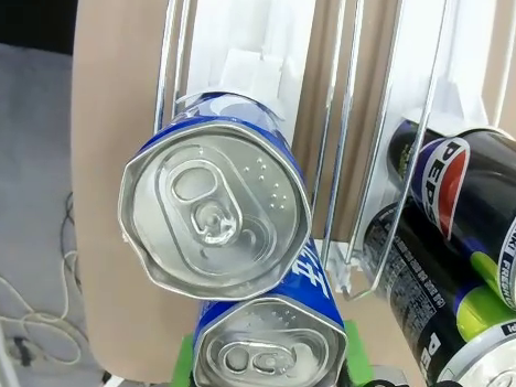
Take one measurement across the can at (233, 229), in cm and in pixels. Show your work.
Physical span ≈ 5.1 cm
Edges: (166, 128), (272, 286)
Span in pixels = √((272 - 166)² + (286 - 128)²) = 190 px
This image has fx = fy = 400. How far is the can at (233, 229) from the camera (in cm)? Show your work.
Distance from the camera = focal length · physical span / span in pixels = 400 · 5.1 / 190 = 10.7 cm
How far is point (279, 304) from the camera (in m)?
0.12
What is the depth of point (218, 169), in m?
0.10
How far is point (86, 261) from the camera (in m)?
0.27
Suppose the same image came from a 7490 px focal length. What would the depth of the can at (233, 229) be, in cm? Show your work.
Distance from the camera = focal length · physical span / span in pixels = 7490 · 5.1 / 190 = 201.0 cm
